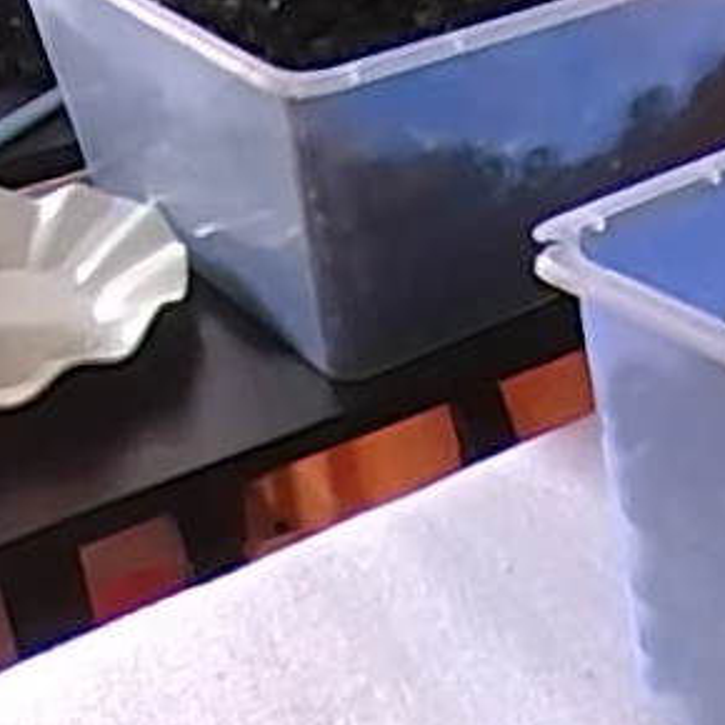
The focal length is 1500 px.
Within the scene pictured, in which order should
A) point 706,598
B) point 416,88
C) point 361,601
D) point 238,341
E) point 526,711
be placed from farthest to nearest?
point 238,341 → point 416,88 → point 361,601 → point 526,711 → point 706,598

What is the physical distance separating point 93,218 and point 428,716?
34.0cm

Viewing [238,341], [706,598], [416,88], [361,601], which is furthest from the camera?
[238,341]

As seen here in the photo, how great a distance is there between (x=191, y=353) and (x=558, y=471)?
0.171 metres

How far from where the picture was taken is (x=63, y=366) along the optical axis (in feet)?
1.949

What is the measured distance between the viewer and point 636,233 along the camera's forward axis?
393 millimetres

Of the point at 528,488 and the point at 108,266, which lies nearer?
the point at 528,488

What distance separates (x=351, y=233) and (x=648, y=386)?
22.4 cm

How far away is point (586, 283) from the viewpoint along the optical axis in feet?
1.184

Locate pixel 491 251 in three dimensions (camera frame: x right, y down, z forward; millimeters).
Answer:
(53, -46, 619)

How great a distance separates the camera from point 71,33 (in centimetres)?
72.4

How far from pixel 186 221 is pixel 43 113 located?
0.546 feet

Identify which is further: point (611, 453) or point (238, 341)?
point (238, 341)

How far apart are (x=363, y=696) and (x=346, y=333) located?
7.49 inches

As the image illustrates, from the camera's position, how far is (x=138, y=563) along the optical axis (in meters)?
0.585

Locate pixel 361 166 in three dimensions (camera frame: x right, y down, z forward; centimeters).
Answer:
(0.0, -7.3, 55.8)

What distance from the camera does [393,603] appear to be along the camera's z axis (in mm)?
484

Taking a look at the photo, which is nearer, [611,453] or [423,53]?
[611,453]

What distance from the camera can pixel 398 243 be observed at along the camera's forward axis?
0.593 meters

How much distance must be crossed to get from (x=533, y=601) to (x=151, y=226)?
0.949ft

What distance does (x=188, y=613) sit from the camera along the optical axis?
0.492m

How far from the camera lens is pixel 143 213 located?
0.690 m

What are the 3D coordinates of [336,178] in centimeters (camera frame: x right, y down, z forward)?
(-1.0, -6.8, 55.5)
